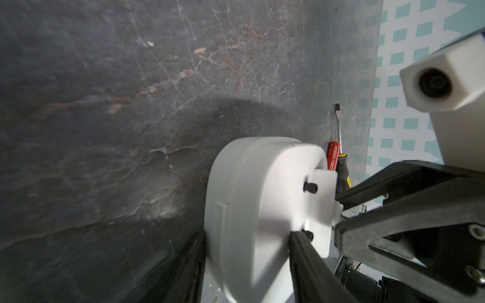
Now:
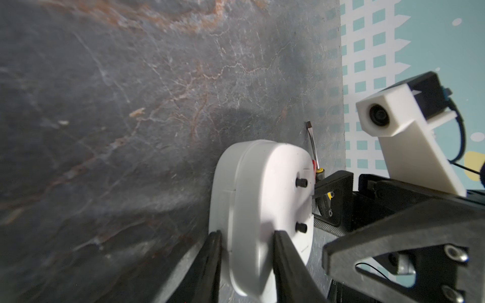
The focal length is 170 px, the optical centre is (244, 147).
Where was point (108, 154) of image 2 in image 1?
[177, 81]
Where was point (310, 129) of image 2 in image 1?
[338, 112]
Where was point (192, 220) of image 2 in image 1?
hidden
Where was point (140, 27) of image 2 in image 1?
out of view
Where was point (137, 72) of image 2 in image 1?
[203, 13]
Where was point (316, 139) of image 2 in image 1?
[342, 124]
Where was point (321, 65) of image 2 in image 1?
[357, 50]
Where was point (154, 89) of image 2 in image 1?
[214, 33]
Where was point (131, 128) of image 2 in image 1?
[195, 64]
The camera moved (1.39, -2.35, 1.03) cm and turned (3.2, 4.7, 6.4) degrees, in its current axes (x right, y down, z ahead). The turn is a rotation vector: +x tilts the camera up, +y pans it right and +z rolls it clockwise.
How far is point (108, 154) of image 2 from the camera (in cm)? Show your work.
Same point in image 1: (177, 81)
Lens distortion: small
Without the rotation = (177, 81) rotated by (-3.2, -4.7, -6.4) degrees = (155, 98)
Shift in y = 98 − 154 = -56 px
Pixels from centre = 98 − 147 = -49 px
Depth = (focal length × move down − pixels from centre × move ahead) / shift = (170 × (-2.35) − (-49) × 1.03) / (-56) = (-399.5 − (-50.47)) / (-56) = -349.03 / (-56) = 6.2 cm
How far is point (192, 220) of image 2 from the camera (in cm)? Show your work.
Same point in image 1: hidden, so can't triangulate
Depth ≈ 9.8 cm
